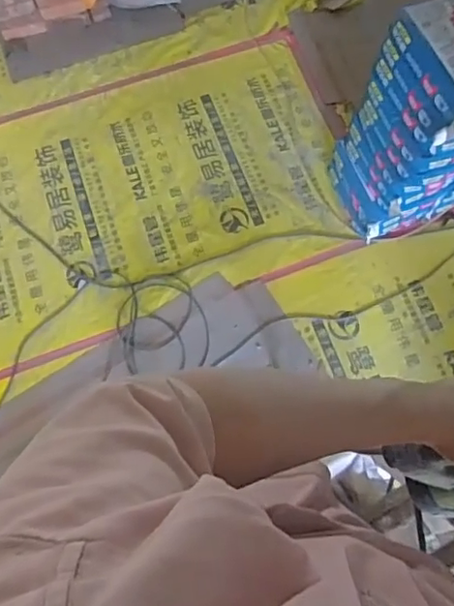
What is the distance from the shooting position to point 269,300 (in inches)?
91.33

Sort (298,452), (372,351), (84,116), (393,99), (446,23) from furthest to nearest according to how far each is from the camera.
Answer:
1. (84,116)
2. (372,351)
3. (393,99)
4. (446,23)
5. (298,452)

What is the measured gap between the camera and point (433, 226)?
2335mm

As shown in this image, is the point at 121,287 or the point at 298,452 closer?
the point at 298,452

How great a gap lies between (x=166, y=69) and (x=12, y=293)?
1253mm

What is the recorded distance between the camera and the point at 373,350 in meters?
2.281

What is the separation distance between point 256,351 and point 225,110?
43.21 inches

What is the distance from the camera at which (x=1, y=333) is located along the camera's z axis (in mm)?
2294

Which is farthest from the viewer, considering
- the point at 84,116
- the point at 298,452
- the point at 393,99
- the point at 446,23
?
the point at 84,116

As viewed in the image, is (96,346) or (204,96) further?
(204,96)

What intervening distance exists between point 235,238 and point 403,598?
2105mm

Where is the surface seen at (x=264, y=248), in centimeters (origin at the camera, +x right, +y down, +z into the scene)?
(15.8, -24.6, 237.1)

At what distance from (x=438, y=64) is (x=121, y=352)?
60.03 inches

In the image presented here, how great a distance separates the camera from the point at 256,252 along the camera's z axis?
2334 mm

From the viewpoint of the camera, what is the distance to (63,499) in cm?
23.9

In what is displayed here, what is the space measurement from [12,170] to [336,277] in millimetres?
1479

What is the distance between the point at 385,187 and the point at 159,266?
3.120 ft

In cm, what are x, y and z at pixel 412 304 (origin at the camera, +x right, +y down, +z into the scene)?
(75.0, -1.3, 232.1)

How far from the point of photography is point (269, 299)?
232.2 cm

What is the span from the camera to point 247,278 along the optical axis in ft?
7.663

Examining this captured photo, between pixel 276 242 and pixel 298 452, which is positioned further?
pixel 276 242

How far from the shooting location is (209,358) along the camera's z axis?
223.3cm

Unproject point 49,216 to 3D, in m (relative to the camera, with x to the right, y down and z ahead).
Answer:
(-0.769, -0.391, 2.416)
